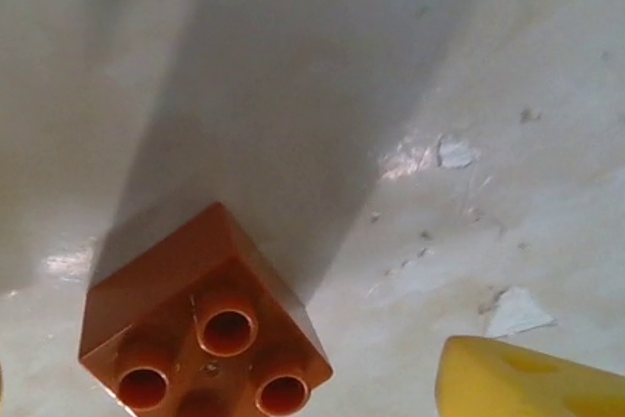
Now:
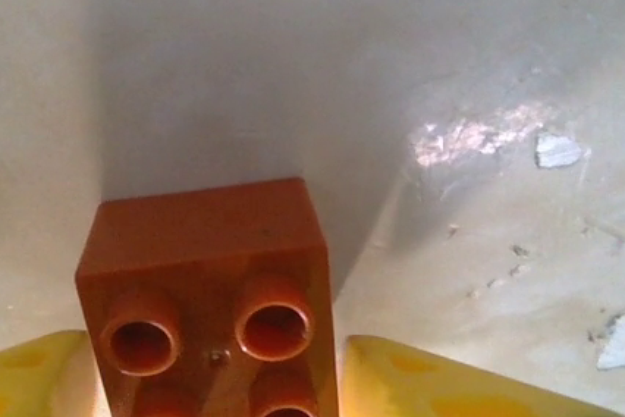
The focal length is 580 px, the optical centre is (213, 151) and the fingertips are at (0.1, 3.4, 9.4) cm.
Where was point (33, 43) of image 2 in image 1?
[37, 48]
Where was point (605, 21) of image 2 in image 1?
[489, 53]
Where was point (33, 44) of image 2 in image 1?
[37, 49]
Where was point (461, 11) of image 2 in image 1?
[383, 39]
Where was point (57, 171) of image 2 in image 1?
[50, 159]
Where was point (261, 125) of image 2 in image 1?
[226, 124]
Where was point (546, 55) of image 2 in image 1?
[446, 77]
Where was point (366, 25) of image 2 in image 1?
[310, 47]
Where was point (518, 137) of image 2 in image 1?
[426, 142]
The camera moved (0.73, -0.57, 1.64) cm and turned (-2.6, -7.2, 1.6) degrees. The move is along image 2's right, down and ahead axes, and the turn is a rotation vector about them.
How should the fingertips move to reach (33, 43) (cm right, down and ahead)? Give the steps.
In image 1: (37, 48)
Lens distortion: small
With the camera's turn undone = (37, 48) rotated by (2.6, 7.2, -1.6) degrees = (110, 28)
Shift in x = 110 - 33 = 77 px
Pixels from centre = 110 - 213 = -103 px
Depth = (focal length * move right - pixels from centre * move ahead) / shift = (580 * 0.73 - (-103) * 1.64) / 77 = (423.4 - (-168.92)) / 77 = 592.32 / 77 = 7.7 cm
Right of the camera = (x - centre x) * depth / focal length = (33 - 213) * 7.7 / 580 = -2.4 cm
Down from the camera = (y - centre y) * depth / focal length = (43 - 151) * 7.7 / 580 = -1.4 cm
From the fingertips = (right, down, depth) - fingertips = (-2.4, -1.4, 7.7) - (0.1, 3.4, 9.4) = (-2.5, -4.8, -1.7) cm
Would closing now pinch that exact spot? no
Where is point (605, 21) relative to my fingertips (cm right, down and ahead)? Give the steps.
In image 1: (489, 53)
Lens distortion: small, but the shift is too small to rely on once the turn is undone
Depth by eye: about 7.9 cm
Right of the camera = (x - centre x) * depth / focal length = (605 - 213) * 7.9 / 580 = 5.3 cm
Down from the camera = (y - centre y) * depth / focal length = (21 - 151) * 7.9 / 580 = -1.8 cm
From the fingertips = (right, down, depth) - fingertips = (5.3, -1.8, 7.9) - (0.1, 3.4, 9.4) = (5.2, -5.2, -1.5) cm
Would closing now pinch that exact spot? no
